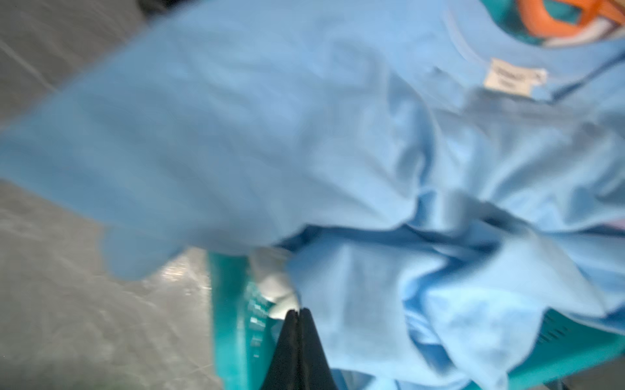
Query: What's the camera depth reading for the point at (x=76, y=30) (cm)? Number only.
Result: 16.9
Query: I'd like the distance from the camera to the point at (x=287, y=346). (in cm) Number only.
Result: 6.9
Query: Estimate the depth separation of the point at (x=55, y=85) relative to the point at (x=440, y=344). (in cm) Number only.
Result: 4.7
